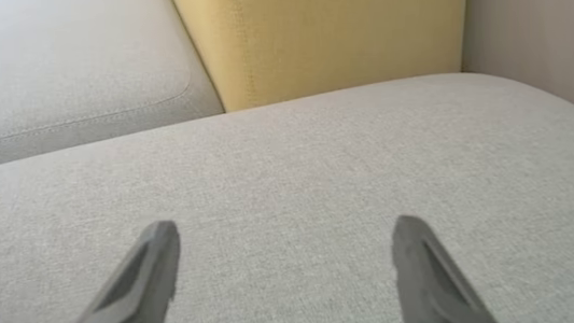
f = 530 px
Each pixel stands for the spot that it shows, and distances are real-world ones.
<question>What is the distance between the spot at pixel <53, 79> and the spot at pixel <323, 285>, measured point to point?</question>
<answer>57.6 cm</answer>
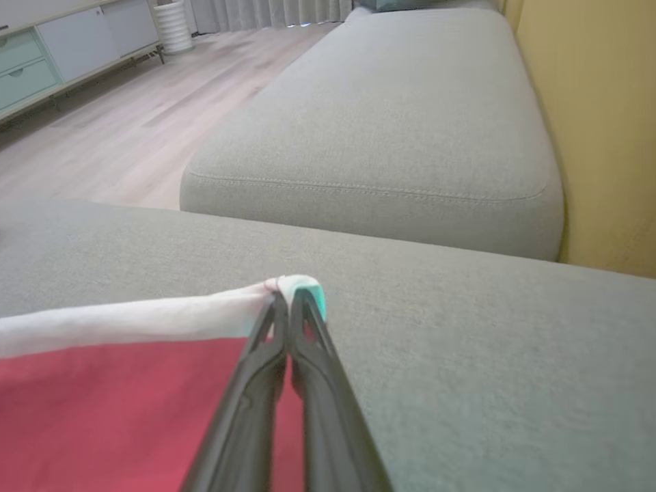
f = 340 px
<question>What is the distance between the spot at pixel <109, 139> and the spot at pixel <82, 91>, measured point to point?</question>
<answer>130.9 cm</answer>
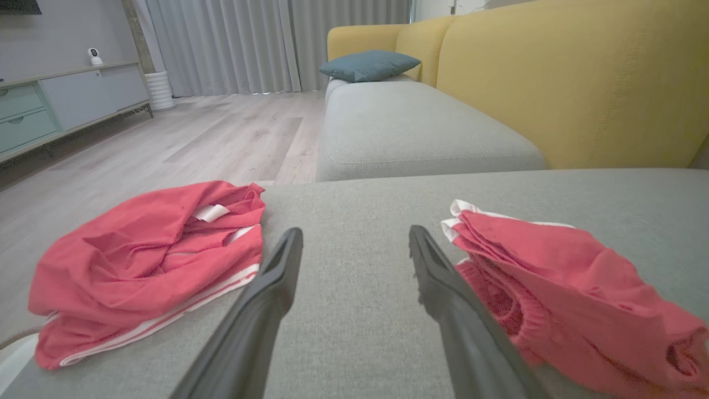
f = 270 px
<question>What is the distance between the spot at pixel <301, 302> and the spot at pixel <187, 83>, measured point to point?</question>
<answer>421.0 cm</answer>
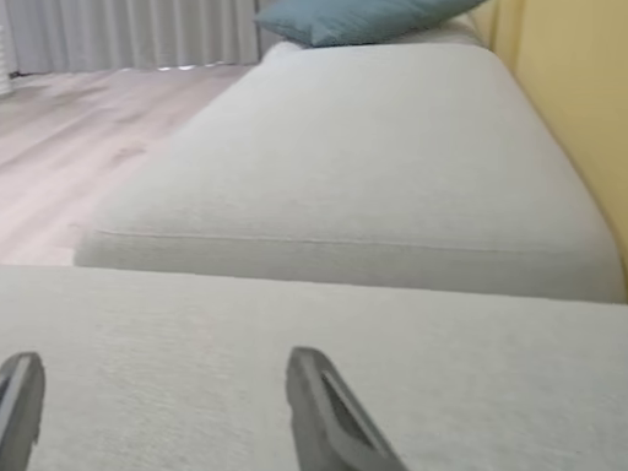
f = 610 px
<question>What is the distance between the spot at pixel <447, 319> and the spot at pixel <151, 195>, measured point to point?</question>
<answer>40.9 cm</answer>
